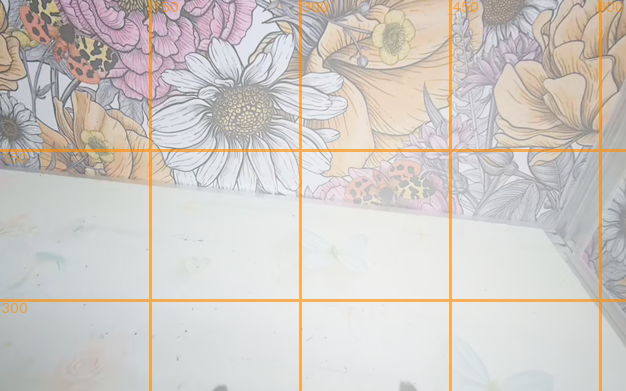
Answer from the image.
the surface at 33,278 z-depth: 42.5 cm
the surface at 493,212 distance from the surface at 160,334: 55.5 cm
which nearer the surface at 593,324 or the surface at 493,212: the surface at 593,324
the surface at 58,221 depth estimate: 52.0 cm
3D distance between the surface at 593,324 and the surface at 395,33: 42.8 cm
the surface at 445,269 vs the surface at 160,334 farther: the surface at 445,269
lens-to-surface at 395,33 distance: 50.0 cm
